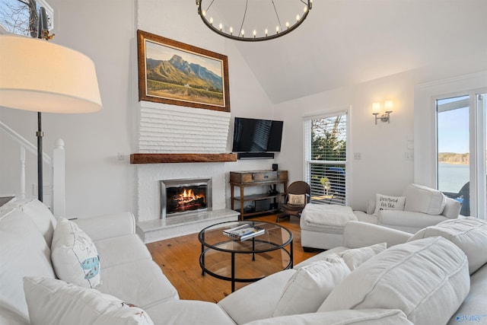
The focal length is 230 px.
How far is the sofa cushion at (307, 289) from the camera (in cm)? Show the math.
Endpoints: (333, 255), (279, 316)
Real size ≈ 30.3 cm
Size in the image = √((333 - 279)² + (316 - 255)²) = 81 px
Depth = focal length · real size / size in the image = 230 · 30.3 / 81 = 86.0 cm
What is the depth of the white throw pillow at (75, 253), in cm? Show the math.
Endpoints: (75, 223), (76, 284)
Real size ≈ 33.1 cm
Size in the image = √((76 - 75)² + (284 - 223)²) = 61 px
Depth = focal length · real size / size in the image = 230 · 33.1 / 61 = 124.8 cm
